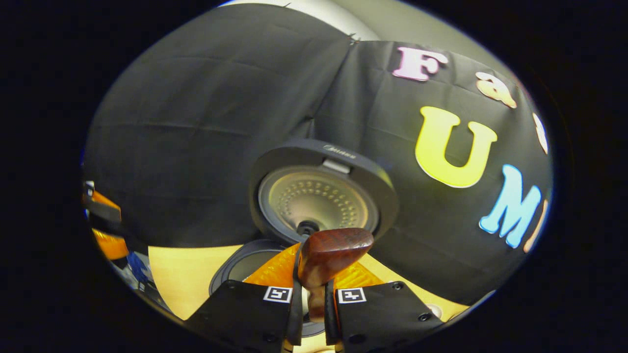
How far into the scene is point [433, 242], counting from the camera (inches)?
18.8 inches.
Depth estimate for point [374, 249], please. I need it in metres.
0.640 metres.
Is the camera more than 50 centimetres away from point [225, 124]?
Yep.
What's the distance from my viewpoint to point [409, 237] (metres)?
0.574 metres.
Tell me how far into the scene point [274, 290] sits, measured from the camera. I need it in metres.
0.061 metres.
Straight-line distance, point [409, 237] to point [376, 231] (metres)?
0.525 metres.
